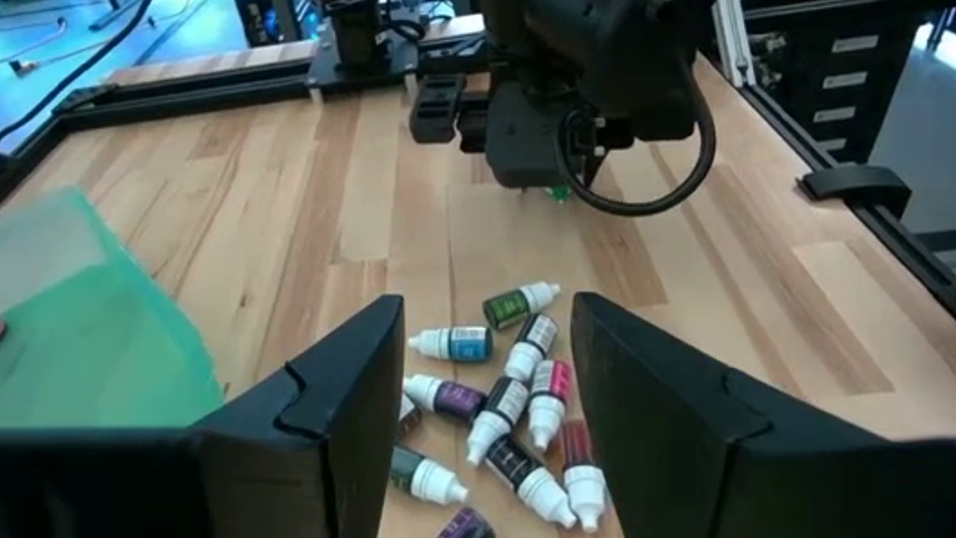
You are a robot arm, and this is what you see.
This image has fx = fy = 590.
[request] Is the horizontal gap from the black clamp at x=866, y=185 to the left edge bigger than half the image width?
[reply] yes
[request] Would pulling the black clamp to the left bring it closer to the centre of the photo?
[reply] yes
